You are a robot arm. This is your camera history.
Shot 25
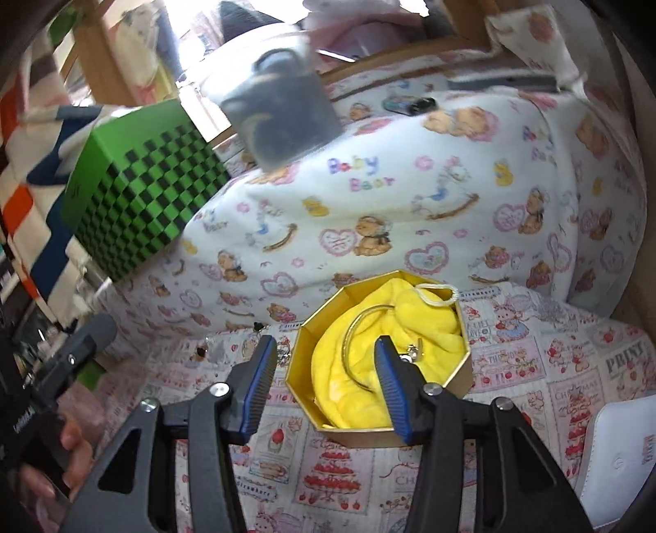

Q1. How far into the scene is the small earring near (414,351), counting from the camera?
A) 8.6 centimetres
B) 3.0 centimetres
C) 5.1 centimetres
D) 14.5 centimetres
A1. D

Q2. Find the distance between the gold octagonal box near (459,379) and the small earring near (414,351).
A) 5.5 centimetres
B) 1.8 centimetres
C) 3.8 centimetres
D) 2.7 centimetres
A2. C

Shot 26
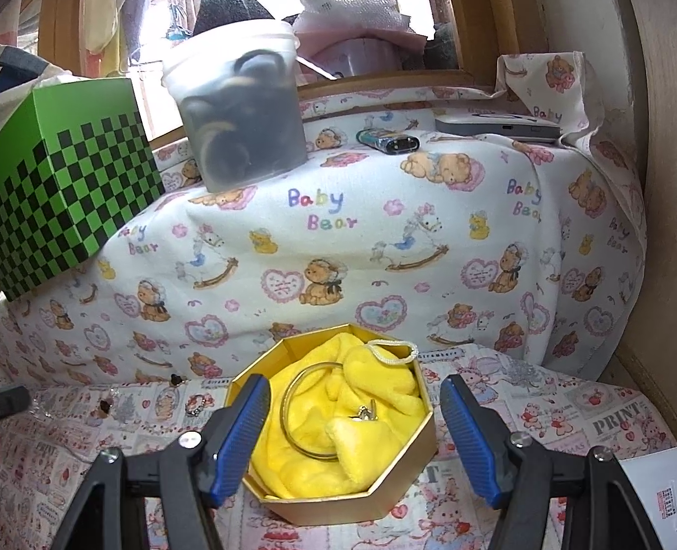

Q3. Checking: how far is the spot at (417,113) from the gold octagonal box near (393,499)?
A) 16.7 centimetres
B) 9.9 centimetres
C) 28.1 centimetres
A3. C

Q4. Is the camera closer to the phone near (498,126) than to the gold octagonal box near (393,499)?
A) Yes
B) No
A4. B

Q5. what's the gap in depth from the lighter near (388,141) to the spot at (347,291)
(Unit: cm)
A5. 3.2 centimetres

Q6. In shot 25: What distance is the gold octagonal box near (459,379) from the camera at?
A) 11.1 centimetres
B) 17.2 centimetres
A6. A

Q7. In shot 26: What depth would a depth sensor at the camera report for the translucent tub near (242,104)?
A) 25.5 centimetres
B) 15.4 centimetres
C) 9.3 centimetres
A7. B

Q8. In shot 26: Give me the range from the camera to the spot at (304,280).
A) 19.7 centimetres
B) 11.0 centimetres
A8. A

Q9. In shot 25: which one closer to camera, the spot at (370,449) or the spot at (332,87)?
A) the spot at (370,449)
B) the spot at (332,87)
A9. A

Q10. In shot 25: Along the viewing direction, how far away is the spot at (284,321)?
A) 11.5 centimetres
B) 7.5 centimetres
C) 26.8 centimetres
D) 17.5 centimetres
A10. C

